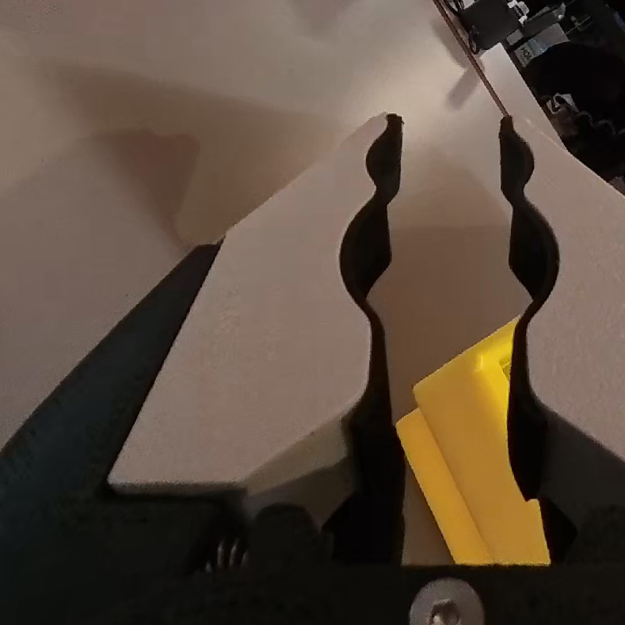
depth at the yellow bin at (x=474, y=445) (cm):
20
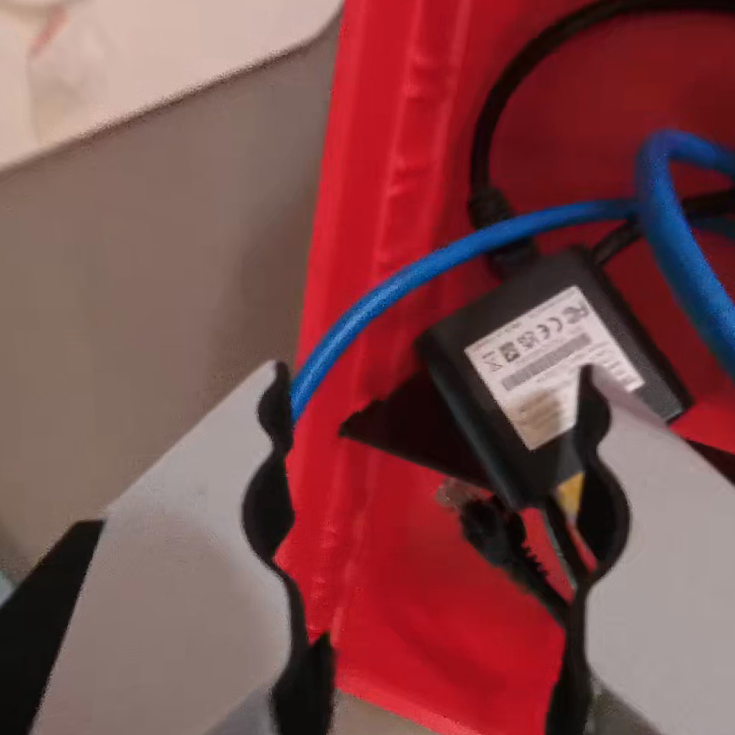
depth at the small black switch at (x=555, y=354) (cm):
16
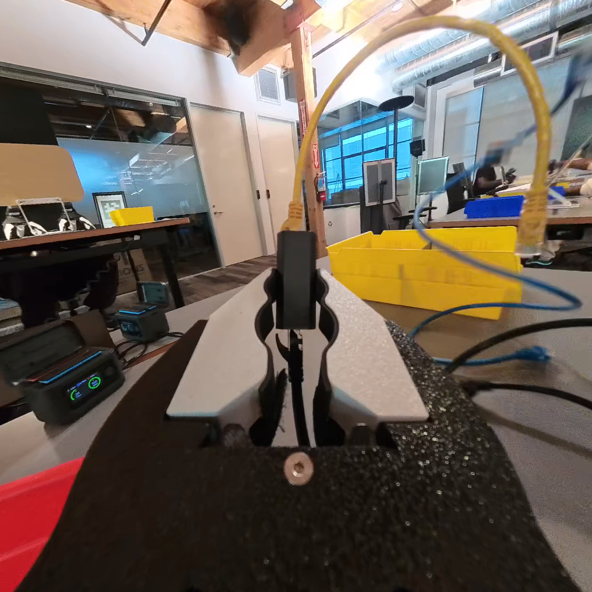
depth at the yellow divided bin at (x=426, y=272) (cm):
38
